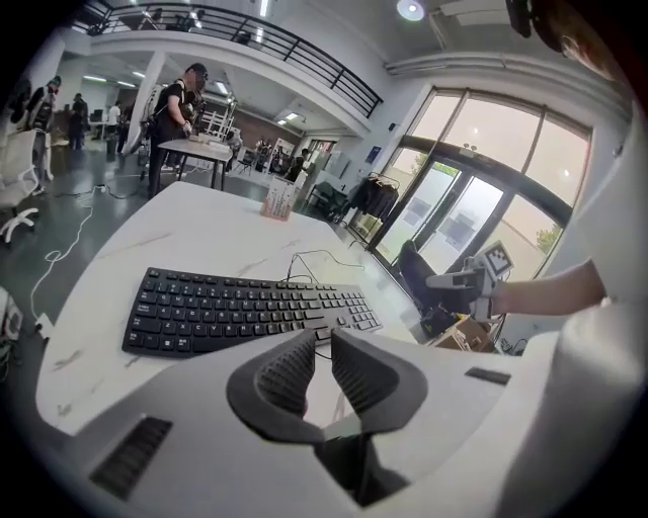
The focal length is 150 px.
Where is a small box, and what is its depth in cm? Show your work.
Position in the image: (275, 201)
Endpoints: (267, 194), (293, 203)
Size in the image = √((293 - 267)² + (203 - 194)²) = 28 px
Actual size ≈ 9.7 cm
Distance = focal length · actual size / size in the image = 150 · 9.7 / 28 = 52.0 cm
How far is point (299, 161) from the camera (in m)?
4.492
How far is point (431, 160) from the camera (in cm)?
233.3
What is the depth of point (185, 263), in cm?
21.3
